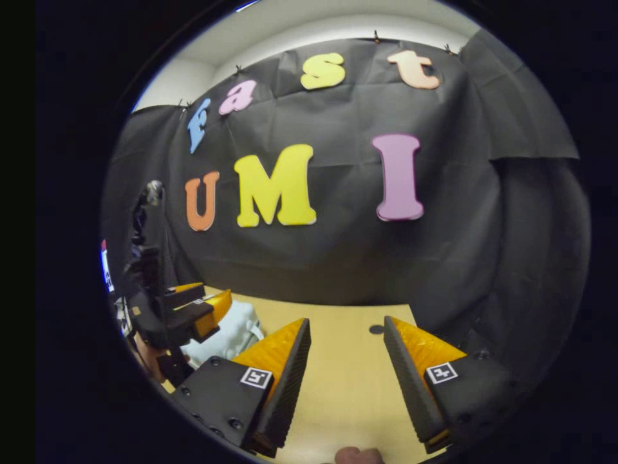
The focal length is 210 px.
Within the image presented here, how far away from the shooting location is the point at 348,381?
0.41m

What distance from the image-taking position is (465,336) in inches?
26.76

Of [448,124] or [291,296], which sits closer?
[448,124]

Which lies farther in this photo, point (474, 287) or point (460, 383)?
point (474, 287)

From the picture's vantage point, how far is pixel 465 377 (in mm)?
49

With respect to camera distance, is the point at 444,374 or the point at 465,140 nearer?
the point at 444,374

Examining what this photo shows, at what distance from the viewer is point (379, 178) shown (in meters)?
0.65

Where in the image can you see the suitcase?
[232, 330]

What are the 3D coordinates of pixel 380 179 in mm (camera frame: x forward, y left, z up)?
(651, -230, 201)

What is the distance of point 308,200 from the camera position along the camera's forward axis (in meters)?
0.75

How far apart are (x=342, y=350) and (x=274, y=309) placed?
37.9 cm

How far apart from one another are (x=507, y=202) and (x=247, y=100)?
3.864 ft

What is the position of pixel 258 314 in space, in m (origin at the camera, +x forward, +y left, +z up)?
(0.801, 0.221, -0.378)

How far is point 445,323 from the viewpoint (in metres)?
0.69

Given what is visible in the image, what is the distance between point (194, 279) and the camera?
1.08m

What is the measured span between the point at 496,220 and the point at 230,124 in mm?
1191

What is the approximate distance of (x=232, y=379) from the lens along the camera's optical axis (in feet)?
0.22

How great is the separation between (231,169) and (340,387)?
0.97 meters
